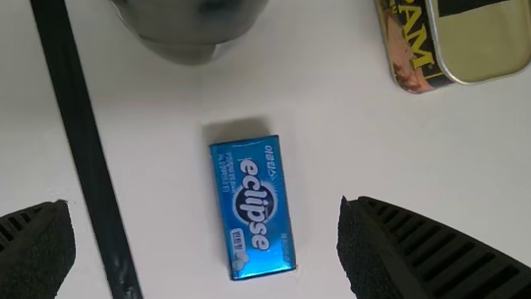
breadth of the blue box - 0.036 m.
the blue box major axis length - 0.074 m.
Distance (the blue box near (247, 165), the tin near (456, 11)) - 0.134 m.
